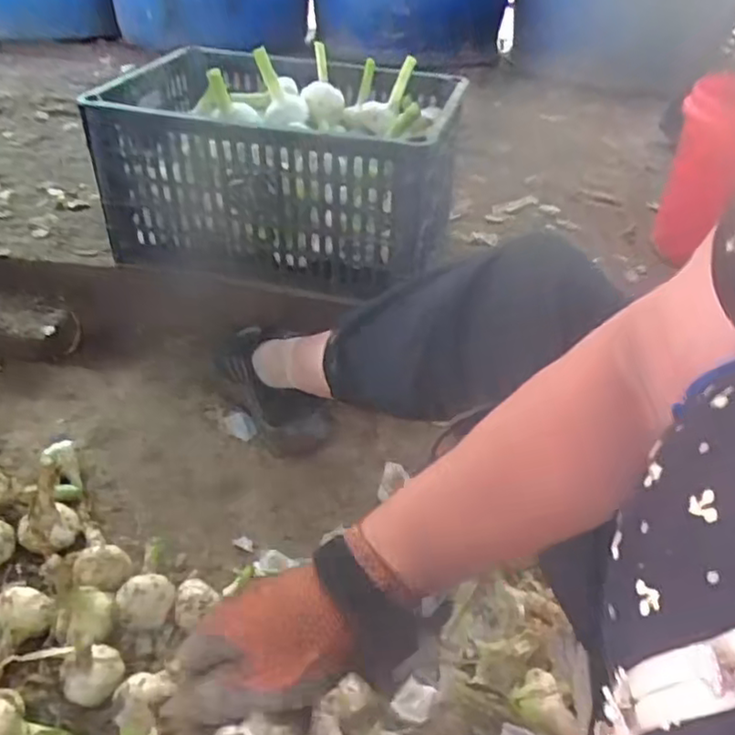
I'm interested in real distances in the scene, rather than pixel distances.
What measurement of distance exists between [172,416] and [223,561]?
0.20 m

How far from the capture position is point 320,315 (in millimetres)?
893

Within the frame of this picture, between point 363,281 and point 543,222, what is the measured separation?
0.37 meters

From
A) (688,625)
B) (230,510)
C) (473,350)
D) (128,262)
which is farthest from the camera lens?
(128,262)

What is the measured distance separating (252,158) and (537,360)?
1.397 ft

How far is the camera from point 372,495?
2.448 feet

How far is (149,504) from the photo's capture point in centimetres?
71.3

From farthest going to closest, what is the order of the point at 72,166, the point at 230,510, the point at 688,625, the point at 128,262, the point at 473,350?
1. the point at 72,166
2. the point at 128,262
3. the point at 230,510
4. the point at 473,350
5. the point at 688,625

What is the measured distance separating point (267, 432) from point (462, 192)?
0.57 meters

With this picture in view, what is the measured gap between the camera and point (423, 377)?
2.065 ft

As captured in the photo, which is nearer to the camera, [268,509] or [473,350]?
[473,350]

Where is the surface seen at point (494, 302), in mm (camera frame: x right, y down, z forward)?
(108, -55, 557)

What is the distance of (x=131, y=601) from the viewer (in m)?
0.58

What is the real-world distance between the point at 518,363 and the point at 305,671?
14.67 inches

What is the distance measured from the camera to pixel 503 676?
0.54 meters

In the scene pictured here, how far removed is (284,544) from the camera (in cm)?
69.8

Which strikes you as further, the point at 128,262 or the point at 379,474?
the point at 128,262

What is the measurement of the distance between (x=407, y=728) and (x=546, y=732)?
10.4 cm

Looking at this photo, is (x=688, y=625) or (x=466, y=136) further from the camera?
(x=466, y=136)

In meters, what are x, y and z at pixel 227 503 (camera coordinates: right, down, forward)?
(-0.154, 0.150, 0.721)

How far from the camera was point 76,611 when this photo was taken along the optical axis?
574 mm

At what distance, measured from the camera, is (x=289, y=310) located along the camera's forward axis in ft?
2.93

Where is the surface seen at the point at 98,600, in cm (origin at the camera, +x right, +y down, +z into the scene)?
(-24.4, 21.1, 59.2)
